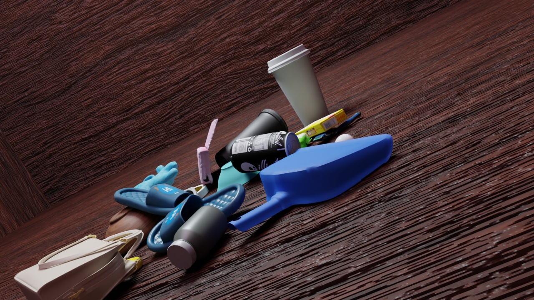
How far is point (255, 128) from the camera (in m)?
1.018
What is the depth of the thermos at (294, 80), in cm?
110.6
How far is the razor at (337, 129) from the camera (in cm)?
90.7
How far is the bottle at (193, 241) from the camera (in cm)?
60.2
